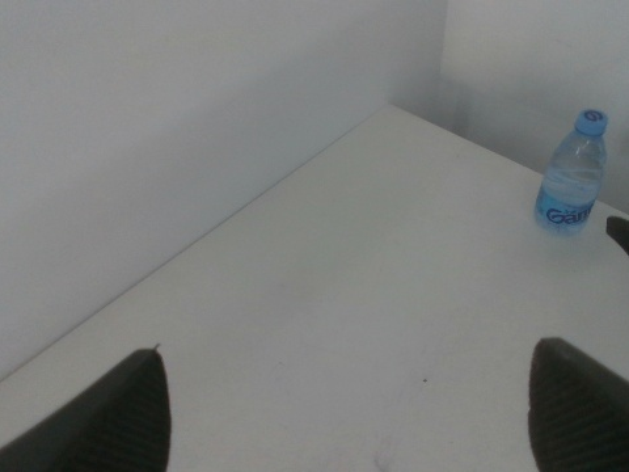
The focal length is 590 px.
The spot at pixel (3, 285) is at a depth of 59.9 centimeters.
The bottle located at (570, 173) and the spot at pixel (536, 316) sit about 16.6 centimeters from each other.
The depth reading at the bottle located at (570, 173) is 66.2 centimeters.
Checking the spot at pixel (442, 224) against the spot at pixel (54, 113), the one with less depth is the spot at pixel (54, 113).
